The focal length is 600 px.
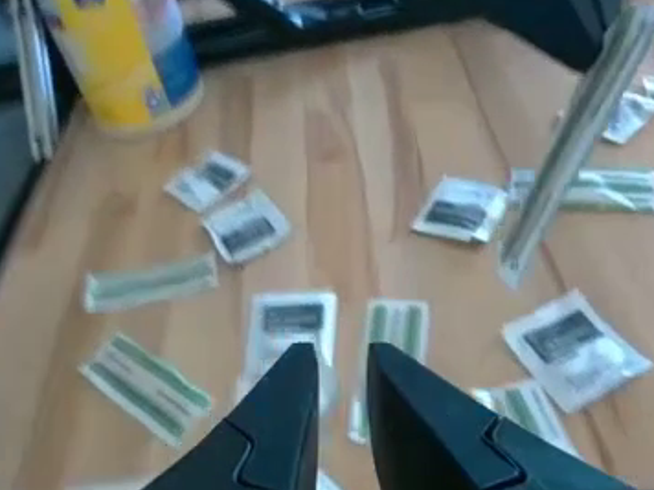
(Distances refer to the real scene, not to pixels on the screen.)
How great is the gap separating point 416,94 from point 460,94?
0.036 m

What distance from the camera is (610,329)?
320 mm

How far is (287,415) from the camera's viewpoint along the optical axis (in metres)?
0.075

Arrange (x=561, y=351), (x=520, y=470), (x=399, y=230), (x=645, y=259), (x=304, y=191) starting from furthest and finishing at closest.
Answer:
(x=304, y=191) > (x=399, y=230) > (x=645, y=259) > (x=561, y=351) > (x=520, y=470)

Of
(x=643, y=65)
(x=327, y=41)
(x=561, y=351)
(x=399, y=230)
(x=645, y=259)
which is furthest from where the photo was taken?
(x=327, y=41)

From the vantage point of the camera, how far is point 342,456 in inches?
11.45

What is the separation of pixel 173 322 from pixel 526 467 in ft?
1.080

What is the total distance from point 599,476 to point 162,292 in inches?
13.94

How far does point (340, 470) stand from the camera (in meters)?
0.286

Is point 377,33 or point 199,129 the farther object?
point 377,33

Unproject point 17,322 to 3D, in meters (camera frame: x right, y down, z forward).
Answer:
(-0.209, 0.052, 0.391)

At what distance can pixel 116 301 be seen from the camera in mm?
389

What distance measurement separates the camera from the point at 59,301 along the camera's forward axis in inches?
15.66

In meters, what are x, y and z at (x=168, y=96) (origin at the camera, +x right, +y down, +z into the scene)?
(-0.137, -0.128, 0.516)

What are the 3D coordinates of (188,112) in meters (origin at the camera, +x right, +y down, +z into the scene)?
(-0.125, -0.119, 0.538)

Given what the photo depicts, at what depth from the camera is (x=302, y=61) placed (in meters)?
0.583

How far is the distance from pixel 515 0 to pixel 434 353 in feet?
0.603

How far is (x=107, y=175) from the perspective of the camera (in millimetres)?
499

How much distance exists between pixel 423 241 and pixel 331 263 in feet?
0.198

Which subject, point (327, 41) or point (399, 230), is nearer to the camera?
point (399, 230)

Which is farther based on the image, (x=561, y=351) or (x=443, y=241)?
(x=443, y=241)

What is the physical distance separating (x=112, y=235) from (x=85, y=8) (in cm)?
17.3

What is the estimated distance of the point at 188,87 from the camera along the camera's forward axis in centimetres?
53.0
